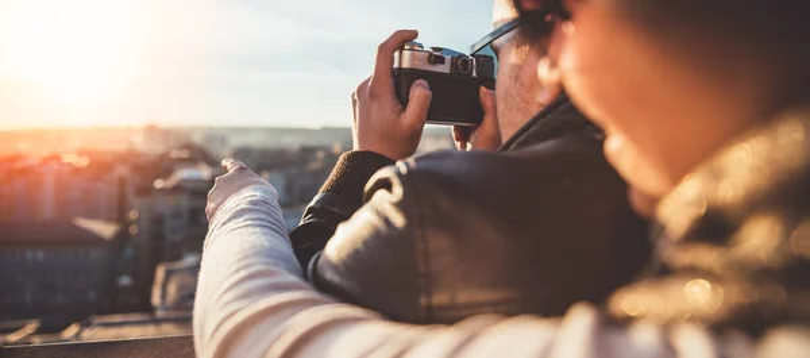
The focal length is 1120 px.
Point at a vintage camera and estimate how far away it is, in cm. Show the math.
Location: (446, 81)
Opposite edges: (394, 58), (479, 99)
Size in the image = sqrt((479 - 394)**2 + (99 - 58)**2) = 94 px
True size ~ 13.2 cm
Distance = focal length * true size / size in the image = 1120 * 13.2 / 94 = 157.3 cm
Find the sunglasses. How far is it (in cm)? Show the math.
Location: (492, 39)
Opposite edges: (470, 54), (519, 19)
Size in the image = sqrt((519 - 470)**2 + (54 - 19)**2) = 60 px
True size ~ 7.4 cm
Distance = focal length * true size / size in the image = 1120 * 7.4 / 60 = 138.1 cm
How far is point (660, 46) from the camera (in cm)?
87.0
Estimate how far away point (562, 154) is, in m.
1.088
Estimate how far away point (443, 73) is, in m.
1.581
